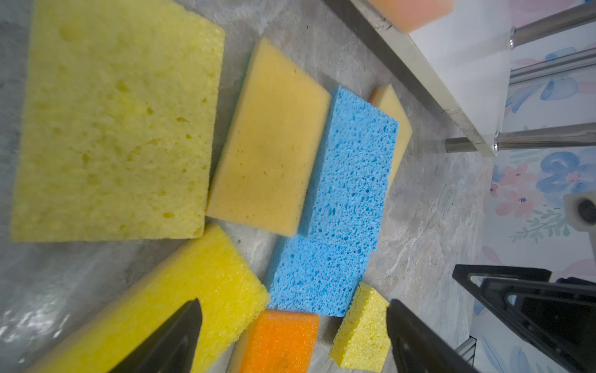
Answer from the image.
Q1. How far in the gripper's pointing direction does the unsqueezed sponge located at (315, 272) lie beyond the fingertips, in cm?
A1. 7.9 centimeters.

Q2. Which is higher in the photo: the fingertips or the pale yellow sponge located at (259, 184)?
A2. The pale yellow sponge located at (259, 184).

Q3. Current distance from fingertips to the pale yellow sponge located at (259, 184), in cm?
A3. 7.7 centimeters.

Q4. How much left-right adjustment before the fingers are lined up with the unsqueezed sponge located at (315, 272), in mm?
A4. Right by 22 millimeters.

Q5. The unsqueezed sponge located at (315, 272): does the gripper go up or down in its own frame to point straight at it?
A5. Down.

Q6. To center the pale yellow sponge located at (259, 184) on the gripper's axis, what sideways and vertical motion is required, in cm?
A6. Left by 2.1 centimeters; up by 2.7 centimeters.

